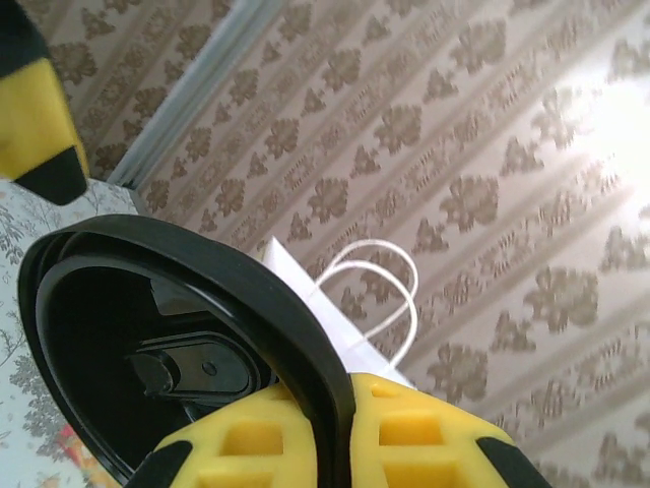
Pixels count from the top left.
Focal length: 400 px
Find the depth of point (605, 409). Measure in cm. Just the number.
37.5
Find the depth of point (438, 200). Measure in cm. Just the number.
48.7
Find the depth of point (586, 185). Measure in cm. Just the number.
40.8
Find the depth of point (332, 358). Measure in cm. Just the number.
7.0
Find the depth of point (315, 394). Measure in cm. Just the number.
6.7
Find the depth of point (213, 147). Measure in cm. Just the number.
70.8
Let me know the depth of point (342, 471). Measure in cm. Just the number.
7.1
